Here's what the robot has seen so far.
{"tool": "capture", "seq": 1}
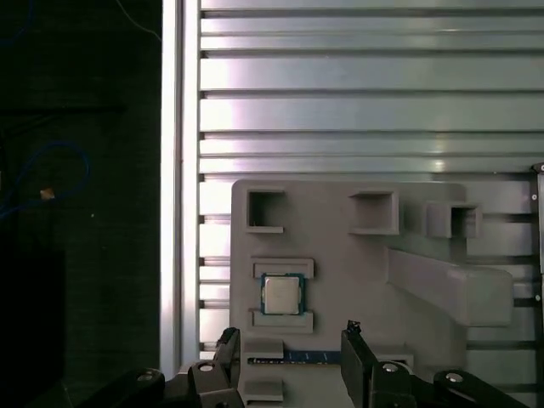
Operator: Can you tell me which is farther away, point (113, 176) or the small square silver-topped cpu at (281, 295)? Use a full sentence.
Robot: Seen from the camera, of point (113, 176) and the small square silver-topped cpu at (281, 295) the further one is point (113, 176).
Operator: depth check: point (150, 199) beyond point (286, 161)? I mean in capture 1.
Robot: yes
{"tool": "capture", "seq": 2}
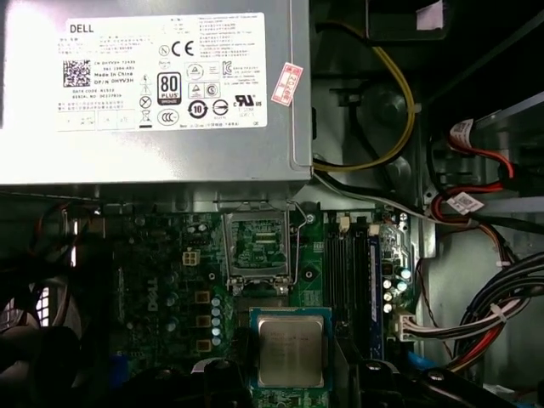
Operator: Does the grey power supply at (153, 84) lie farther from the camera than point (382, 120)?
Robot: no
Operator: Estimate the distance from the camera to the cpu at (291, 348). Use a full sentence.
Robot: Measured from the camera, the cpu at (291, 348) is 5.9 in away.
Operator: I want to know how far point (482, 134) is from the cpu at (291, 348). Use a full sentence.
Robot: The real-world distance between point (482, 134) and the cpu at (291, 348) is approximately 6.9 in.
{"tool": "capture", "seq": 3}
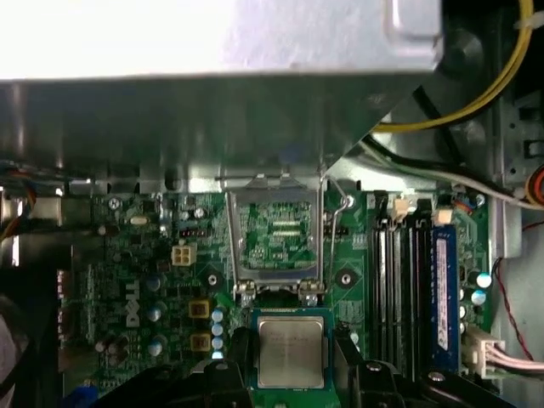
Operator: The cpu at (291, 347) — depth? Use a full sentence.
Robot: Judging by eye, the cpu at (291, 347) is 5.9 in from the camera.
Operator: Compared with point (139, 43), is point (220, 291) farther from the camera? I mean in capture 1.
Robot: no
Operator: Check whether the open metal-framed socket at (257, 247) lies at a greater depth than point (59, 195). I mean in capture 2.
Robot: yes
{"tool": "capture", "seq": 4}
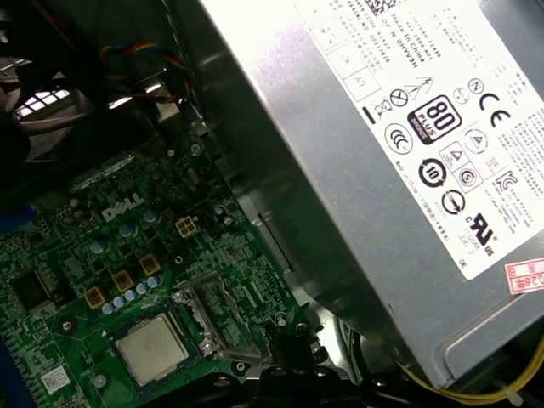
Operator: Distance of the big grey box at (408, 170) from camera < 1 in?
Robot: no
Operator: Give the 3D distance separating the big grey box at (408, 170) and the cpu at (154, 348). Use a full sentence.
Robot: The Euclidean distance from the big grey box at (408, 170) to the cpu at (154, 348) measures 7.1 in.
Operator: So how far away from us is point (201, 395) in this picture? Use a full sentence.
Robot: Seen from the camera, point (201, 395) lies at a depth of 3.7 in.
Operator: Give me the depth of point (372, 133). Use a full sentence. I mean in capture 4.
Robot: Point (372, 133) appears at a camera distance of 3.1 in.
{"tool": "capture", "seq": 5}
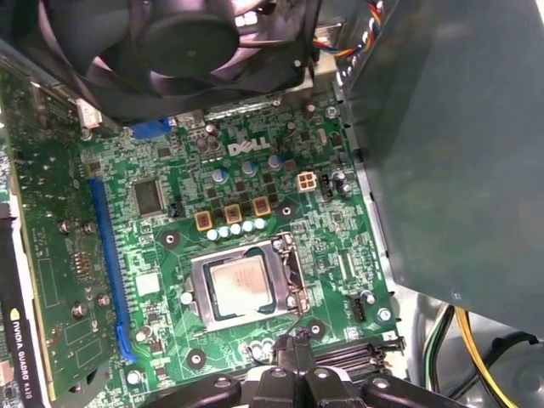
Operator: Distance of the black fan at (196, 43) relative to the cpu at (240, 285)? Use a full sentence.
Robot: The cpu at (240, 285) and the black fan at (196, 43) sit about 5.3 in from each other.
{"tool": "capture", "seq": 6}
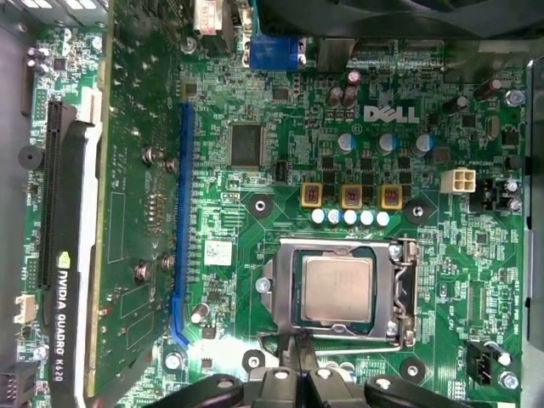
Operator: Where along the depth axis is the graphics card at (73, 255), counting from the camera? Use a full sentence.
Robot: The camera is separated from the graphics card at (73, 255) by 3.7 in.
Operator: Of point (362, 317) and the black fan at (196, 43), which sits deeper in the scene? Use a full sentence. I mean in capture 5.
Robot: Comparing how far point (362, 317) and the black fan at (196, 43) are from the camera, the farther is point (362, 317).
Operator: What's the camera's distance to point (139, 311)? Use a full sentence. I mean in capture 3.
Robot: The depth of point (139, 311) is 7.5 in.
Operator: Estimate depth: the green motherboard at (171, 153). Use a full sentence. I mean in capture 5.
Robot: The distance between the lens and the green motherboard at (171, 153) is 8.5 in.
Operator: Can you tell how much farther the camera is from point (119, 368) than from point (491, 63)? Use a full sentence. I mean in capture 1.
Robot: The camera's distance to point (119, 368) is greater than its distance to point (491, 63) by 33.5 in.
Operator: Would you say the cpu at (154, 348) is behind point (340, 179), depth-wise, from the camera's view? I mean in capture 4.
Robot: yes
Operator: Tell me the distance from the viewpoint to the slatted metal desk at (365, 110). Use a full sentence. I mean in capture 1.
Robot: The estimated depth of the slatted metal desk at (365, 110) from the camera is 12.7 in.
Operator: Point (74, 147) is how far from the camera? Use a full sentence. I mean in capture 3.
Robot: From the lens, point (74, 147) is about 4.1 in away.
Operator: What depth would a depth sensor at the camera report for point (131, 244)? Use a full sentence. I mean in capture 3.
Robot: Measured from the camera, point (131, 244) is 7.6 in away.
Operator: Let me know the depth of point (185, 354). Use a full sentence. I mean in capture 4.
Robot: Measured from the camera, point (185, 354) is 7.8 in away.
